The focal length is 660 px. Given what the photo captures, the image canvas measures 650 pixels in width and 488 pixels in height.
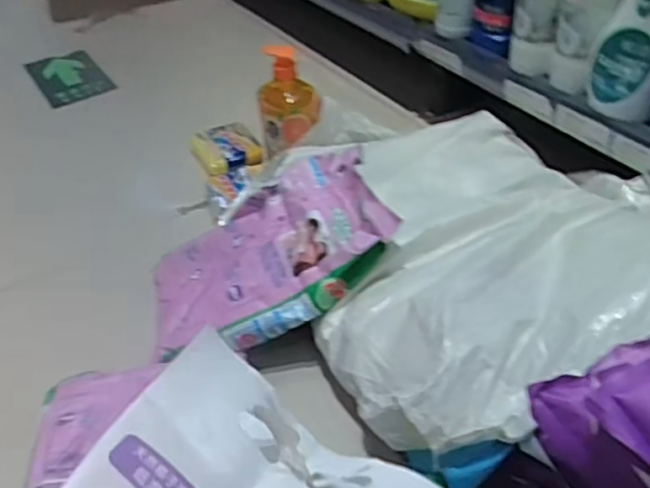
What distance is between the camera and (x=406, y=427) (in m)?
0.615

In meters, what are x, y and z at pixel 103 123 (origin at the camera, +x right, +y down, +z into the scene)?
(-0.465, -0.253, 1.392)

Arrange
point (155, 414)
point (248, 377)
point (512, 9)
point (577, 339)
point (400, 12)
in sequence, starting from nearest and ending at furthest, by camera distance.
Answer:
1. point (155, 414)
2. point (248, 377)
3. point (577, 339)
4. point (512, 9)
5. point (400, 12)

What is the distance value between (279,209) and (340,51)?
2.502 feet

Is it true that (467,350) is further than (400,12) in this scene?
No

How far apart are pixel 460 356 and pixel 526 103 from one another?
50.0cm

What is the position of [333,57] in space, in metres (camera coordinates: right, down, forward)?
(0.020, -0.419, 1.492)

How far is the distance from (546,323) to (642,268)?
103mm

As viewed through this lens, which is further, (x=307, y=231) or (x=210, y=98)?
(x=210, y=98)

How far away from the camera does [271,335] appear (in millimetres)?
781

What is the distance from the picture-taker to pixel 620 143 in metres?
0.867

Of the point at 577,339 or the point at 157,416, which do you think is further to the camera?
the point at 577,339

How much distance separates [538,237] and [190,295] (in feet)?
1.431

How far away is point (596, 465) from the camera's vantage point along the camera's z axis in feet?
1.652

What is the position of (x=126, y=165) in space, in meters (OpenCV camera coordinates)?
(-0.405, -0.161, 1.355)

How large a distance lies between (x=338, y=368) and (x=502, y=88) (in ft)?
1.746

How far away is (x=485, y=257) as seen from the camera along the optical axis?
73.4 centimetres

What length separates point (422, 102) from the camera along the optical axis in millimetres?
1296

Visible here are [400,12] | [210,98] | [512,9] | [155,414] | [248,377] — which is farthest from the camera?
[210,98]

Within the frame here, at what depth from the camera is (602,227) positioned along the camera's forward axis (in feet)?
2.403

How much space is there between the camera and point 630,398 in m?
0.454

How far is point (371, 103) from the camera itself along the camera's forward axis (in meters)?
1.375

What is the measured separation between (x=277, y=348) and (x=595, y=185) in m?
0.490
